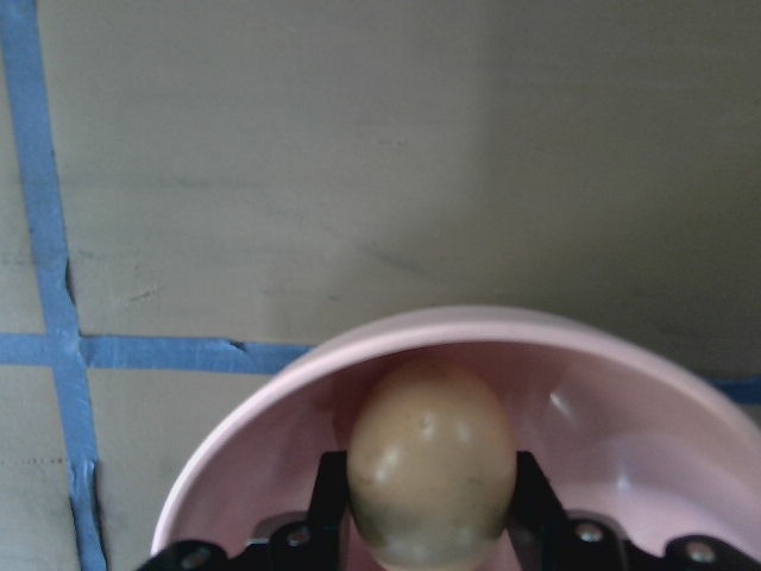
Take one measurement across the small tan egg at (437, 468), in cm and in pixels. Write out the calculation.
True size ~ 3.9 cm
Opposite edges: (347, 468), (515, 468)
Size in the image = 515 - 347 = 168 px
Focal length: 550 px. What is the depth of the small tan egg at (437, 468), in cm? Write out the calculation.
Distance = focal length * true size / size in the image = 550 * 3.9 / 168 = 12.8 cm
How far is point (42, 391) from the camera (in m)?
0.163
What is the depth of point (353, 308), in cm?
15.0
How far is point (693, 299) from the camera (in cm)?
14.7
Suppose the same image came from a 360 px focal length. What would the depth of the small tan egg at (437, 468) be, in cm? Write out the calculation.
Distance = focal length * true size / size in the image = 360 * 3.9 / 168 = 8.4 cm
